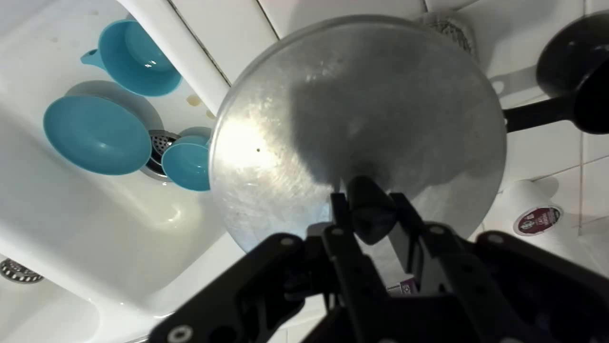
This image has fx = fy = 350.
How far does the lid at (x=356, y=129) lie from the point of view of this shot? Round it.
approx. 0.16 meters
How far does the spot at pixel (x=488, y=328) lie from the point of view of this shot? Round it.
approx. 0.07 meters
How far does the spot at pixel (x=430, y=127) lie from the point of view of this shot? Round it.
approx. 0.16 meters
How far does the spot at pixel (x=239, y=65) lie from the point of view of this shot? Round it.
approx. 0.29 meters
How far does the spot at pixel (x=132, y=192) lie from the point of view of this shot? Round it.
approx. 0.63 meters
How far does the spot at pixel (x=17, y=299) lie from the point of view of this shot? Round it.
approx. 0.75 meters
